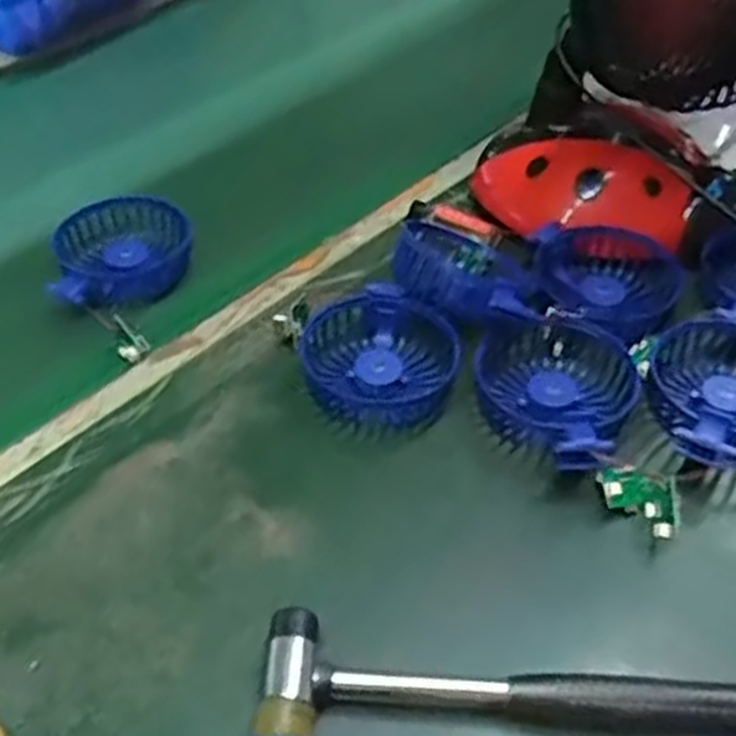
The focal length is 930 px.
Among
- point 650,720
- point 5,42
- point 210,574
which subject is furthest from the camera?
point 5,42

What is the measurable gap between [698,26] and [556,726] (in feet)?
1.19

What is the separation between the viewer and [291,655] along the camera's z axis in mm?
401

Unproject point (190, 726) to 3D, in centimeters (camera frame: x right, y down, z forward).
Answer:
(-7.9, 15.9, 40.7)

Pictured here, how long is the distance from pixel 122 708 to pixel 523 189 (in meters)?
0.42

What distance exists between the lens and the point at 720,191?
0.62 metres

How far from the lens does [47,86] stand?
33.17 inches

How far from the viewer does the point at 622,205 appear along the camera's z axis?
62.0 cm

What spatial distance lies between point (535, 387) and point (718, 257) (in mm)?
173

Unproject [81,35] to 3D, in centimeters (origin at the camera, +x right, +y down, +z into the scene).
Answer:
(-27.7, -32.1, 88.7)

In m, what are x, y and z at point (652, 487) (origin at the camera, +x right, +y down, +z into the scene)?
(0.145, 0.061, 0.479)

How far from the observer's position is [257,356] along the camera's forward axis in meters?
0.56

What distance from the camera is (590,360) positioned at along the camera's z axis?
55.3 cm

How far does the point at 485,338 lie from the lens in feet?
1.84

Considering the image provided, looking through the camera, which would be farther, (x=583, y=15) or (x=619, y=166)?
(x=619, y=166)

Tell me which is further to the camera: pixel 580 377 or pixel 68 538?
pixel 580 377

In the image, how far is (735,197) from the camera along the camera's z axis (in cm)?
62.1

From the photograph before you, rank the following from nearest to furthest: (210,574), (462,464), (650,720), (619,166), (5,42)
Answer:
1. (650,720)
2. (210,574)
3. (462,464)
4. (619,166)
5. (5,42)

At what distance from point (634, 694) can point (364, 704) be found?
11.6 cm

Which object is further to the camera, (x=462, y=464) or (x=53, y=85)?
(x=53, y=85)

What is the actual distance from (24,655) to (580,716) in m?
0.25

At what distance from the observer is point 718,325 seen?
551 mm

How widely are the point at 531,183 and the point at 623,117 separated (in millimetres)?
76
